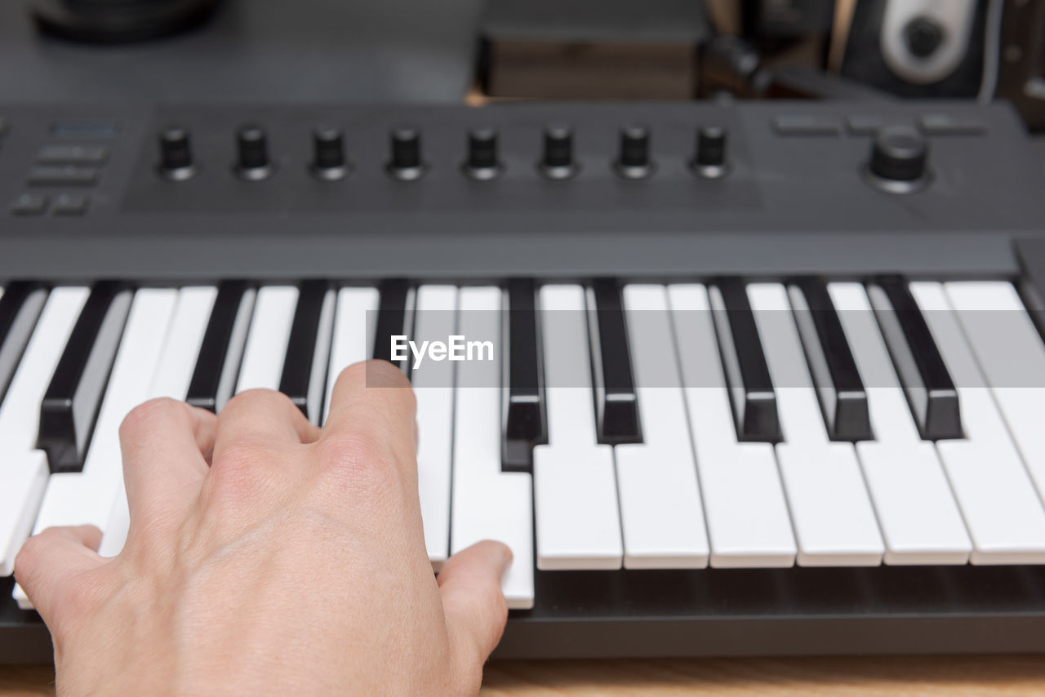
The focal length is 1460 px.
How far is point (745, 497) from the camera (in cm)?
43.5
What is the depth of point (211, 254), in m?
0.514
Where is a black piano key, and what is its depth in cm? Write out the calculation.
Position in the image: (522, 379)
Edges: (521, 278), (522, 470)
Span in the image = √((522 - 521)² + (470 - 278)²) = 192 px
Physical span ≈ 6.1 cm
Distance from the camera = focal length · physical span / span in the image = 1460 · 6.1 / 192 = 46.4 cm
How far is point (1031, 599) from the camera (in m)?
0.431
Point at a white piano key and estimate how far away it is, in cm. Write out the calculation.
Position in the image: (482, 457)
Edges: (466, 287), (510, 607)
Span in the image = √((510 - 466)² + (607 - 287)²) = 323 px
Physical span ≈ 9.8 cm
Distance from the camera = focal length · physical span / span in the image = 1460 · 9.8 / 323 = 44.3 cm
